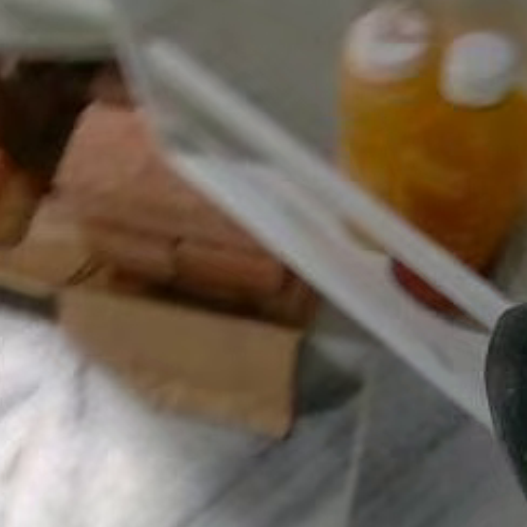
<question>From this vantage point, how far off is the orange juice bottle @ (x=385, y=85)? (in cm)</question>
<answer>41.5</answer>
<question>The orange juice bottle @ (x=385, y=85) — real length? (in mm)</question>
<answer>99</answer>
